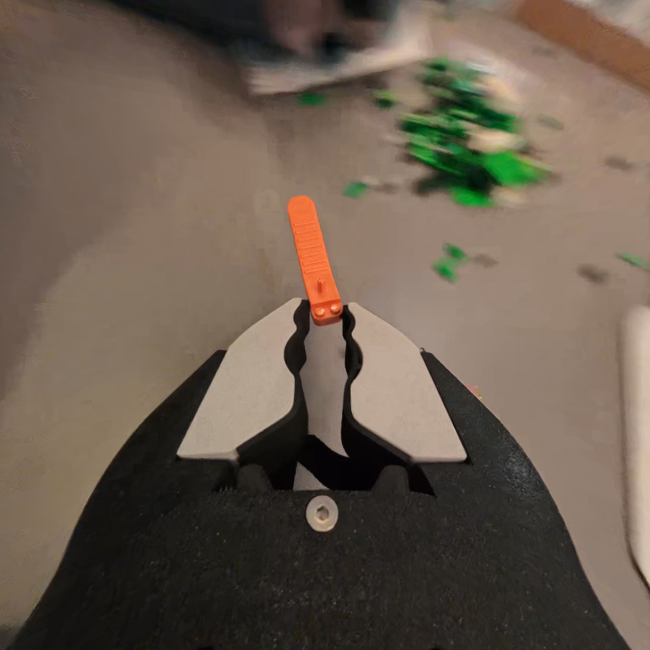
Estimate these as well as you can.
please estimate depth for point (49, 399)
Around 5.9 in
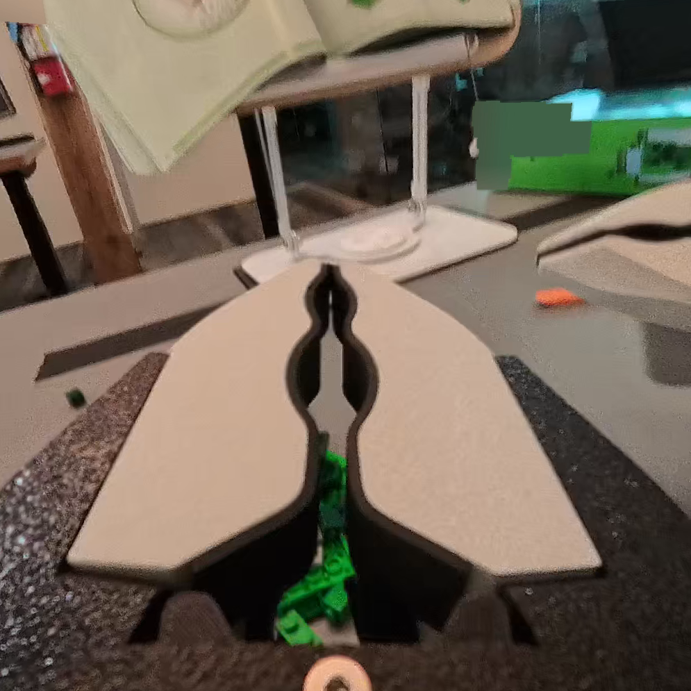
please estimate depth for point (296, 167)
Around 156.6 in
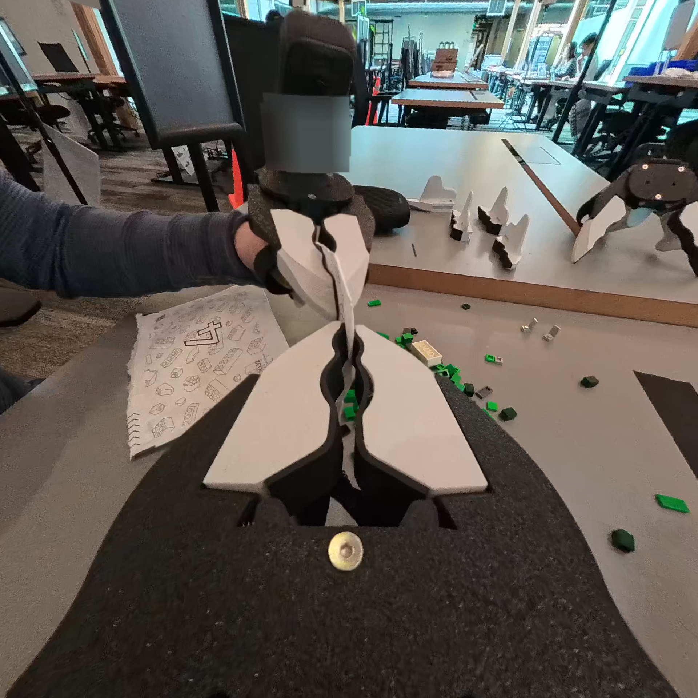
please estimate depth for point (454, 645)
Around 1.6 in
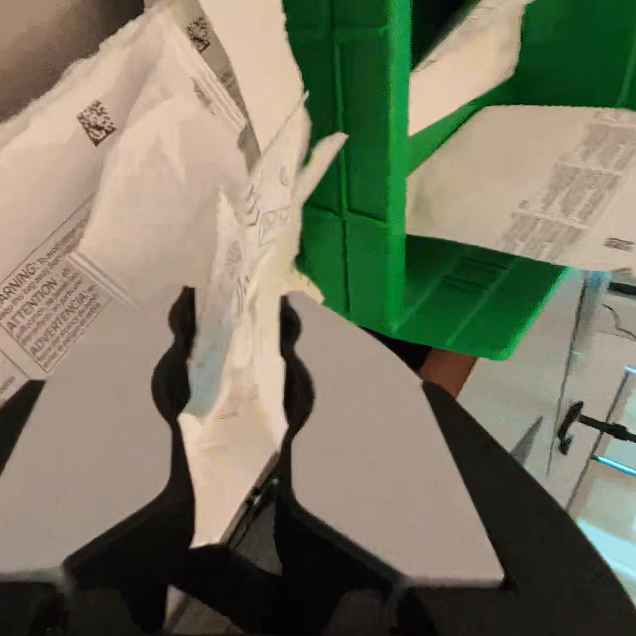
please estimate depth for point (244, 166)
Around 6.7 in
